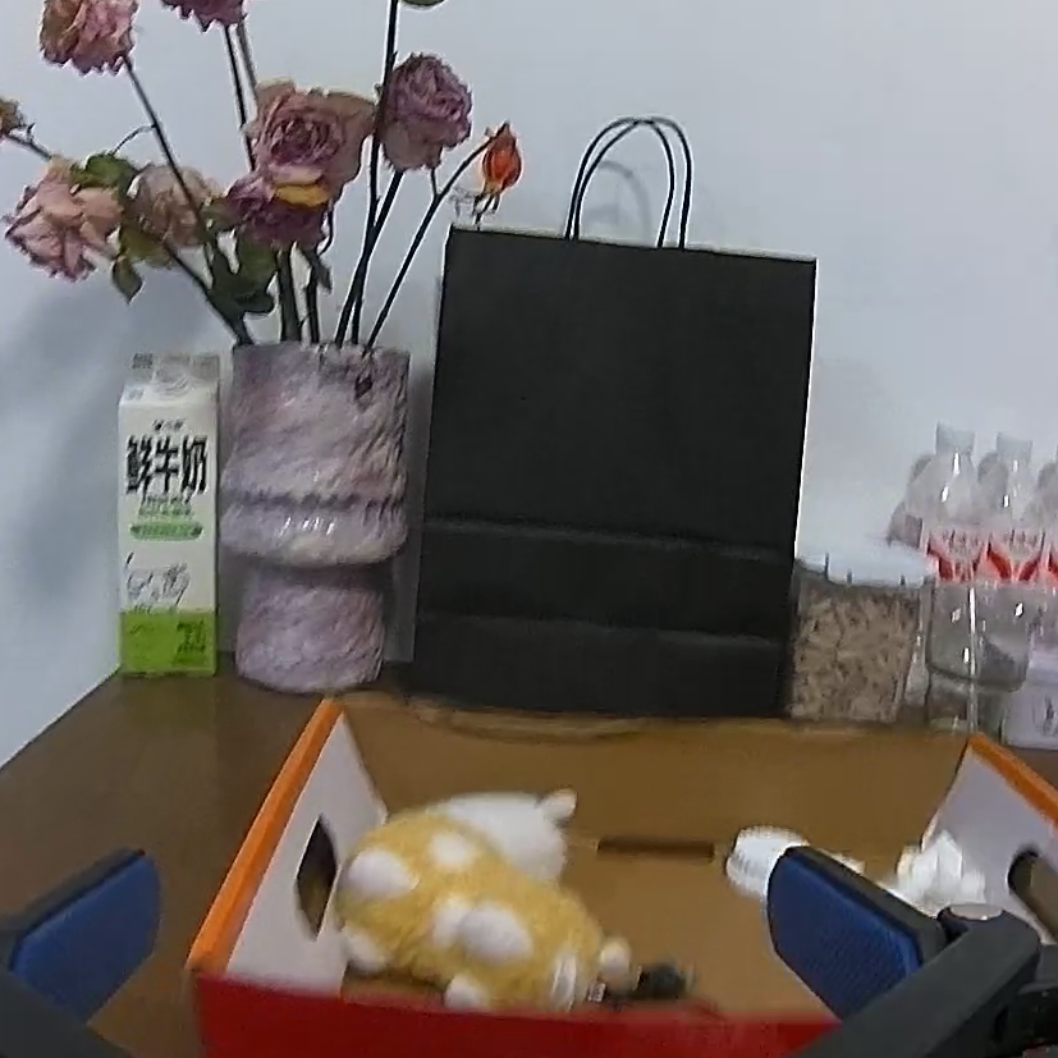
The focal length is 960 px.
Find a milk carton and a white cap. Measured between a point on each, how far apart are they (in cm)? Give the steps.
Milk carton: at (170, 395), depth ≈ 66.0 cm
White cap: at (746, 851), depth ≈ 44.2 cm
Gap across the image ≈ 44.6 cm
Depth gap = 66.0 - 44.2 = 21.8 cm
Total distance = √(gap across the image² + depth gap²) = √(44.6² + 21.8²) = 49.6 cm
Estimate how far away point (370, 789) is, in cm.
47.0
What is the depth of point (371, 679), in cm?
70.8
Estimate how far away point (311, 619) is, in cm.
67.4
